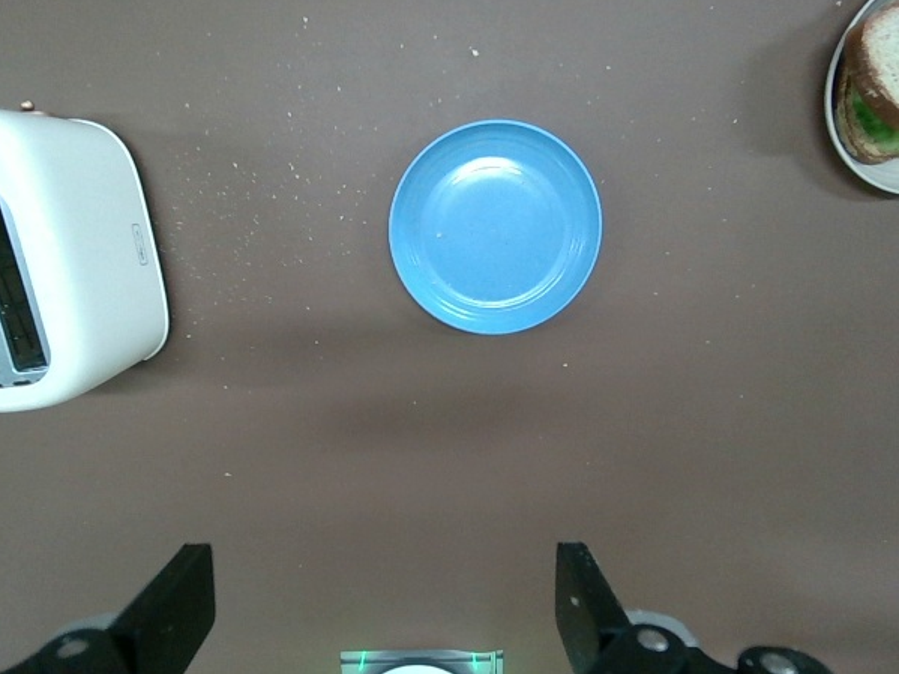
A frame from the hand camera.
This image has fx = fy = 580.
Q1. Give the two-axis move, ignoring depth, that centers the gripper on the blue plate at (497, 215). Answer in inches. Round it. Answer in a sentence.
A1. Go 3 in right and 6 in up.

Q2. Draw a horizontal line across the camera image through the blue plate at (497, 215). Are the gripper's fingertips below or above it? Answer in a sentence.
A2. The gripper's fingertips appear below the blue plate at (497, 215) in the camera image.

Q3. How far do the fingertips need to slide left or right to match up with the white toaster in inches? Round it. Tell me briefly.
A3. Best guess: 10 in left.

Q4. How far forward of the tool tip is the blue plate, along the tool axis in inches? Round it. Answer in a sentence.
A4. That'd be 16 in.

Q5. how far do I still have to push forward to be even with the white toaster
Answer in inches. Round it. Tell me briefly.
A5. Something like 10 in.

